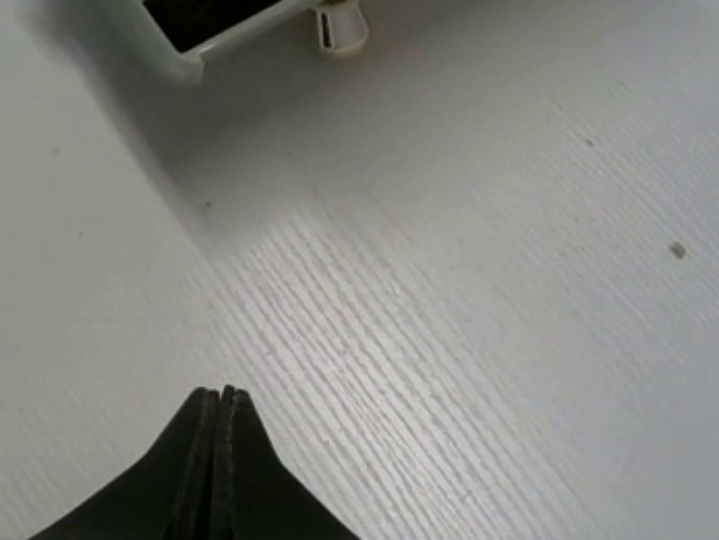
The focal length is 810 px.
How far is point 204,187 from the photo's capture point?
0.333 metres

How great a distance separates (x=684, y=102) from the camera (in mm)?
359

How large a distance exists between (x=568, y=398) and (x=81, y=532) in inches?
10.24

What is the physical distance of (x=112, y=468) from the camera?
11.57 inches

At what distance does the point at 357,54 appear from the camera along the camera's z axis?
1.177 ft

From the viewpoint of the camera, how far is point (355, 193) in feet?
1.104

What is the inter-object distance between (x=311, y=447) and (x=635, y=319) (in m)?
0.134

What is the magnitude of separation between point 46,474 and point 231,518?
0.776ft

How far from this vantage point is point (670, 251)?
33.7 cm

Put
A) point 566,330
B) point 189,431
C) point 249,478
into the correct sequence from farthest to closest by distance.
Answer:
1. point 566,330
2. point 189,431
3. point 249,478

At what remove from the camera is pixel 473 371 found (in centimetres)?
31.6

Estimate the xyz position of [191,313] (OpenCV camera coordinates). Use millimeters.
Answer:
(-66, 17, 315)

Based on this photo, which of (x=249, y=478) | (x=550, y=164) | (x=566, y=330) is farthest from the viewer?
(x=550, y=164)

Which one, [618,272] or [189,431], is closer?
[189,431]

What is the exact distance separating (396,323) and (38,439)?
0.477 ft

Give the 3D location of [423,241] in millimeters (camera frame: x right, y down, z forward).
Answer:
(25, -11, 332)

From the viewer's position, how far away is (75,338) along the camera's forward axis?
12.16 inches

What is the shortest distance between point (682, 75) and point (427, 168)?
0.116 meters

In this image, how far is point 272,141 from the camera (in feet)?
1.121

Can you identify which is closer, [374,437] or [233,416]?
[233,416]

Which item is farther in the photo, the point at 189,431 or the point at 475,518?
the point at 475,518

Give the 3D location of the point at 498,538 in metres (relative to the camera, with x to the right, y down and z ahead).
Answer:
(0.050, 0.098, 0.296)

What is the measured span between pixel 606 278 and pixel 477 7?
5.17 inches
